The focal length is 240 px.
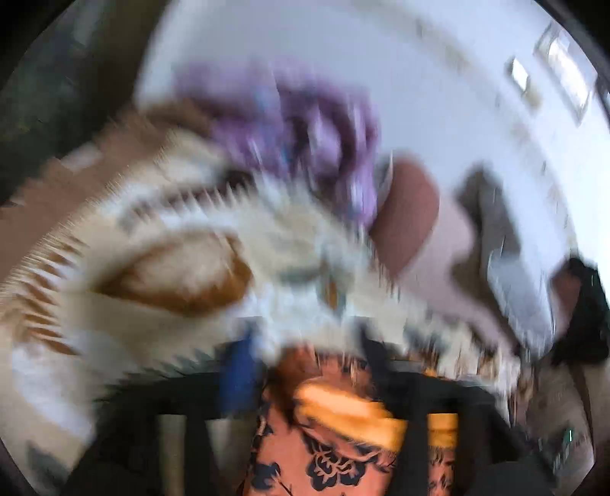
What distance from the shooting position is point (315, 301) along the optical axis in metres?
0.305

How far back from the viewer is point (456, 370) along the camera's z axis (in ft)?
1.310

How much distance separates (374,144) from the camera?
1.043 ft

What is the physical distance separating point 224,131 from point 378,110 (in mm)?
435

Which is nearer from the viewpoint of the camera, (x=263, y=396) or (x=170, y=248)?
(x=263, y=396)

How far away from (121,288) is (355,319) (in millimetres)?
297

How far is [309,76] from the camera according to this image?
267 millimetres

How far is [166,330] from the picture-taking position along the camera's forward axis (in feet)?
0.588

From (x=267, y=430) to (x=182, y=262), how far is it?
0.174 metres

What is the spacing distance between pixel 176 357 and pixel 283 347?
11.3cm

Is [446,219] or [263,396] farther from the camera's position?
[446,219]

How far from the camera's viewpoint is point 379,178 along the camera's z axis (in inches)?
19.80

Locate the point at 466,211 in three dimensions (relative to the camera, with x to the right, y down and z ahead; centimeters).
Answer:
(49.7, -15.8, 58.1)

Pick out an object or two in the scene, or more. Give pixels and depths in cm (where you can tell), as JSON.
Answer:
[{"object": "white wall", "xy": [343, 49]}, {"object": "pink pillow", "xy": [408, 213], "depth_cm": 43.3}]

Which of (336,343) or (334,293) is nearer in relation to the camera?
(336,343)

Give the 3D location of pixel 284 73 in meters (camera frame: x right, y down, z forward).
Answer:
(-0.029, -0.274, 0.257)

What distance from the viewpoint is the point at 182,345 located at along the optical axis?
180mm

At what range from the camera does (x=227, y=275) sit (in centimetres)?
22.8
